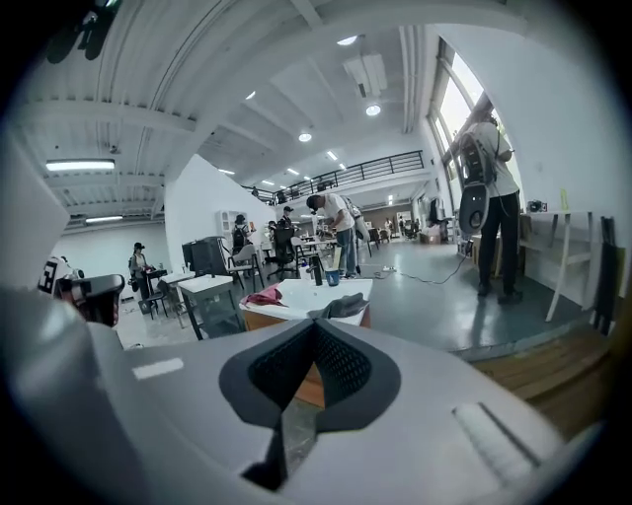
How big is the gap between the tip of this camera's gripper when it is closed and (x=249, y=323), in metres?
0.752

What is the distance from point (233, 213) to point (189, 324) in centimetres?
321.3

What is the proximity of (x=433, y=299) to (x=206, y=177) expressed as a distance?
5239mm

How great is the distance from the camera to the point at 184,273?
77.83 inches

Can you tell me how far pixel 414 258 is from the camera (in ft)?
8.900

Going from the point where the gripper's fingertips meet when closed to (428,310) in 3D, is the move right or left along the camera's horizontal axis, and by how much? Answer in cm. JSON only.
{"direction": "right", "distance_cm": 101.8}

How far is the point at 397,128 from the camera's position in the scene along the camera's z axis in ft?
15.407

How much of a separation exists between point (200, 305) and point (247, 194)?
4520mm

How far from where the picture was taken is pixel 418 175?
4654 mm

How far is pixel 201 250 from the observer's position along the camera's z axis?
2.433m

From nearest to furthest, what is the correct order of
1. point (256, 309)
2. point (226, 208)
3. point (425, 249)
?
1. point (256, 309)
2. point (425, 249)
3. point (226, 208)

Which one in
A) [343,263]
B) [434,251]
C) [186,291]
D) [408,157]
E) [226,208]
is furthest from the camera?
[408,157]

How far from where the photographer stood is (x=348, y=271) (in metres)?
2.161

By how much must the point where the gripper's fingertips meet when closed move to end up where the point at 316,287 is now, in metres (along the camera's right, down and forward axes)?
(0.017, 0.188, 0.713)

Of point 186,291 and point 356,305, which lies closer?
point 356,305

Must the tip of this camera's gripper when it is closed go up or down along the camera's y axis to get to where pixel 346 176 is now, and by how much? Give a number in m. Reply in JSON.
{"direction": "up", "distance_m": 3.060}

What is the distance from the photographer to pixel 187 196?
2830mm

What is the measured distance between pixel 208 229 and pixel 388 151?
22.785 feet

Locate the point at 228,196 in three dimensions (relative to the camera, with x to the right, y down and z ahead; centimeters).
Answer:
(-259.0, -144.6, 402.8)

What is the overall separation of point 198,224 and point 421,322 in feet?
14.647

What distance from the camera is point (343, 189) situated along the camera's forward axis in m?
5.933

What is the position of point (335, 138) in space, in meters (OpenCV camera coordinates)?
(0.875, -4.512, 5.531)

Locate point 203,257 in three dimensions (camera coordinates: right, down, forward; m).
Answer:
(-2.098, 0.252, 2.449)

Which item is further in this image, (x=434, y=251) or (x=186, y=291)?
(x=434, y=251)

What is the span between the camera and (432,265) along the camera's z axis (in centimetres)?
210.6

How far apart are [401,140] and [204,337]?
8.039 metres

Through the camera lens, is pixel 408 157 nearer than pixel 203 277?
No
